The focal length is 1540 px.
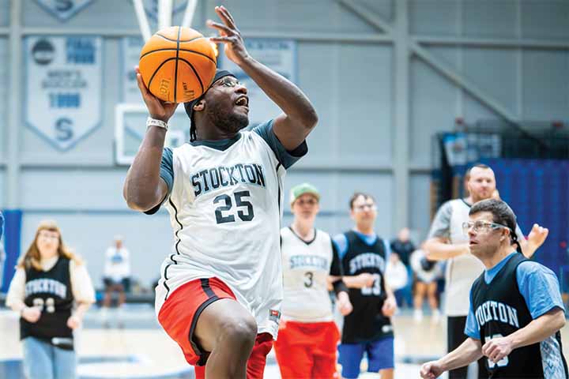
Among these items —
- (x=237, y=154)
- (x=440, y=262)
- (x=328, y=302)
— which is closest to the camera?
(x=237, y=154)

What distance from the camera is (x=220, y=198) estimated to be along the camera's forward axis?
689 centimetres

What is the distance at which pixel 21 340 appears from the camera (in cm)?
1352

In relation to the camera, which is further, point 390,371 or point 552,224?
point 552,224

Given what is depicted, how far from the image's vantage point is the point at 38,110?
133 ft

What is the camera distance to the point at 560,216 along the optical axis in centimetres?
3756

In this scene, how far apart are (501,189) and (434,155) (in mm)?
4886

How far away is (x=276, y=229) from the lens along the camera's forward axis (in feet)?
23.4

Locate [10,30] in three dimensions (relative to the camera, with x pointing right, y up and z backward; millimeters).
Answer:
(-7232, 4206, -40750)

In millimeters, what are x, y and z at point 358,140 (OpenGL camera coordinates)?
(2034, 1359, -42469)

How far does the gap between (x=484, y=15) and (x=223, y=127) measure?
121 feet

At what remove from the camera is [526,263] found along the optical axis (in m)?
7.80

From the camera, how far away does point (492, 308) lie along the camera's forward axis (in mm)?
7926

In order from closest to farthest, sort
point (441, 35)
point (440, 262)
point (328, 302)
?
point (328, 302) < point (440, 262) < point (441, 35)

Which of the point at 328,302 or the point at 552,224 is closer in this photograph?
the point at 328,302

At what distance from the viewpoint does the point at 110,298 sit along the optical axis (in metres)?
38.2

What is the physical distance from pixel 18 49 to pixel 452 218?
97.5 ft

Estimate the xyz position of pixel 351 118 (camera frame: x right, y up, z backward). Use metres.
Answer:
(1.84, 1.95, -42.50)

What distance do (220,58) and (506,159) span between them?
7.64m

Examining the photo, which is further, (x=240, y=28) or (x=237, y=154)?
(x=240, y=28)

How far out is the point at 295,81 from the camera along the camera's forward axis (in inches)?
1652

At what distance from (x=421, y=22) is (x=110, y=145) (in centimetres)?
943

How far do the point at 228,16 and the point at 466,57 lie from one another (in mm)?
37079
